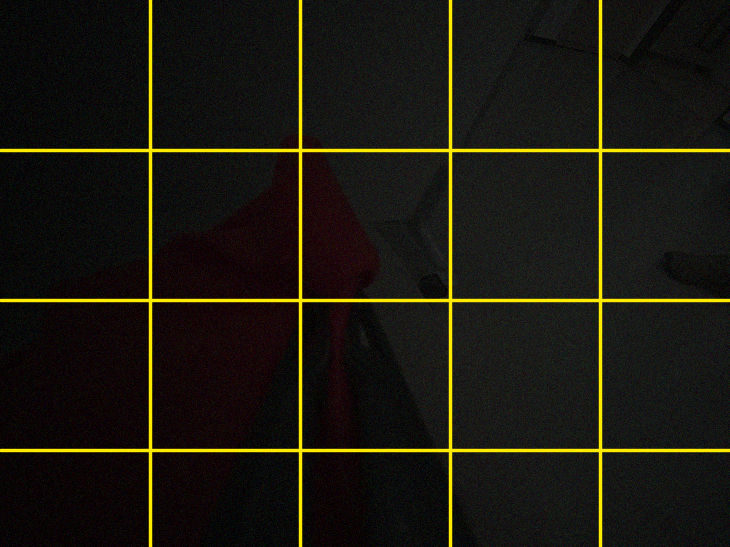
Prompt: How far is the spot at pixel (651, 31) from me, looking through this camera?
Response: 299.6 cm or so.

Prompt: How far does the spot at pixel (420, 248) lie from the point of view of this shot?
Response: It's about 91.4 cm away.

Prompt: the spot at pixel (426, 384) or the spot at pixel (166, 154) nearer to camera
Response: The nearer one is the spot at pixel (426, 384).

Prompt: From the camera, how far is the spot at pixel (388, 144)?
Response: Its depth is about 71.8 cm.

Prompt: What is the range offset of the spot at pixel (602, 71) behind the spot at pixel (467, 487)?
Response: by 245.6 cm

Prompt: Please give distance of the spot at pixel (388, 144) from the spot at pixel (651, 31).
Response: Best guess: 353.2 cm.

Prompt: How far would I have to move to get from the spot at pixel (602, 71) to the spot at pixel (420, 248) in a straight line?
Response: Around 271.6 cm.

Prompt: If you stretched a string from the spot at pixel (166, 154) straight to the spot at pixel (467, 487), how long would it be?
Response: About 58.1 cm apart.

